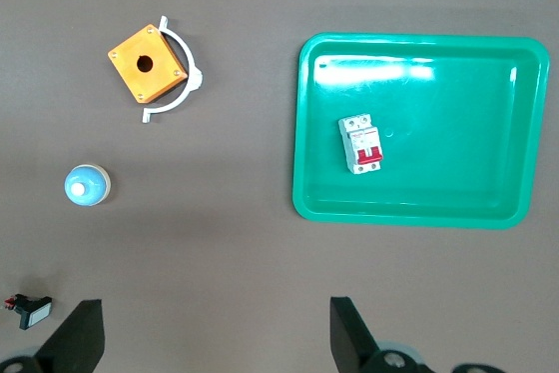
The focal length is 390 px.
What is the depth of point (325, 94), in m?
0.56
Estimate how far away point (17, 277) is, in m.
0.63
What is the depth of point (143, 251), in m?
0.61
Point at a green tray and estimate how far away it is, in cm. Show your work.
Location: (453, 103)
Edges: (296, 124), (539, 134)
Apparent span = √((539 - 296)² + (134 - 124)²) = 243 px
Real span ≈ 33.5 cm
Depth = focal length × real span / apparent span = 390 × 33.5 / 243 = 53.8 cm
